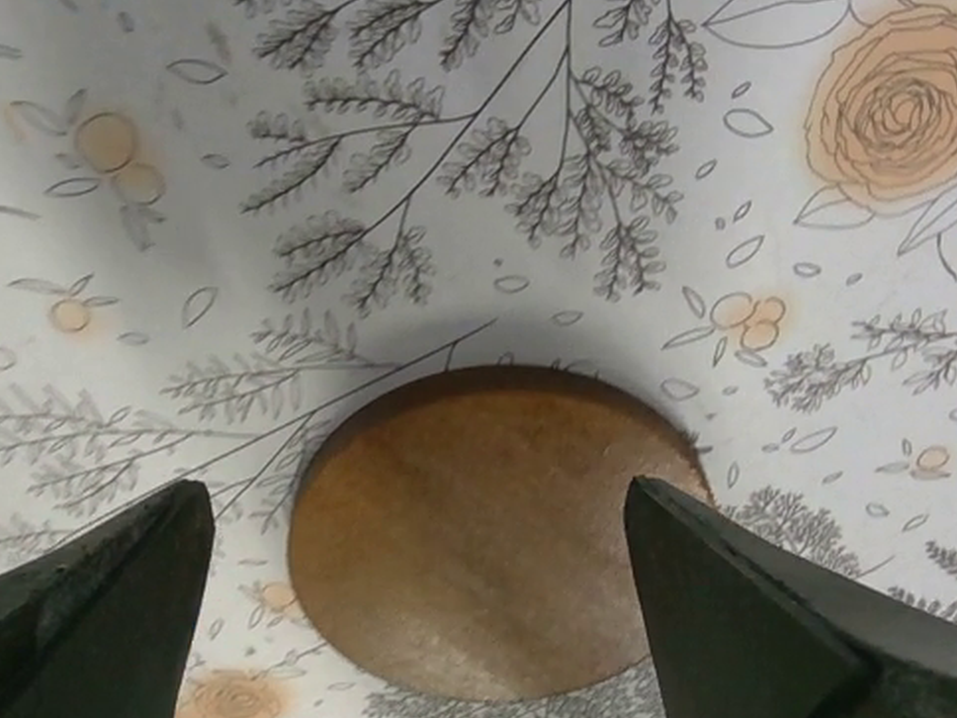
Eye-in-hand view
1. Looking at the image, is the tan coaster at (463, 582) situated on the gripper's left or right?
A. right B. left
A.
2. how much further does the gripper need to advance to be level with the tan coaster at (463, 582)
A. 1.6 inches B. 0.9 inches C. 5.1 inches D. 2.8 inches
B.
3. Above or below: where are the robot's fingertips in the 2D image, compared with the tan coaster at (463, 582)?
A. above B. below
A.
